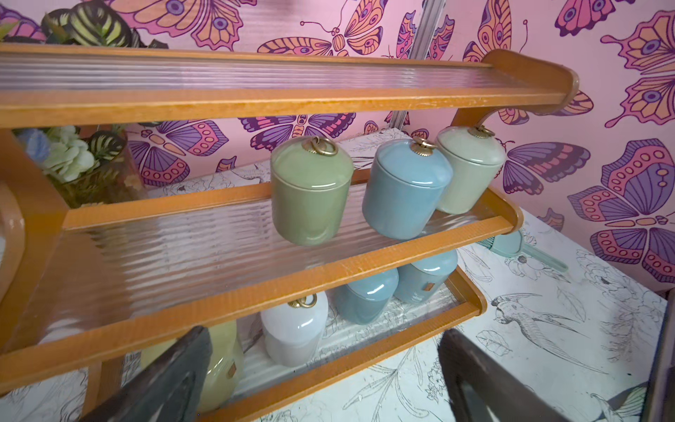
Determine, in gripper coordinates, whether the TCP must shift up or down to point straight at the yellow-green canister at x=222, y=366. down
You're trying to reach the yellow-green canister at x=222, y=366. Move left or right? left
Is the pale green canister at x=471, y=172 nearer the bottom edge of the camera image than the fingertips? no
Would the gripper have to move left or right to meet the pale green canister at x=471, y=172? right
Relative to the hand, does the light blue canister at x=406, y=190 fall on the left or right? right
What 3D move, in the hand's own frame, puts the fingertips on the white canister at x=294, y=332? 3.3cm to the left, 12.9cm down, 9.9cm forward
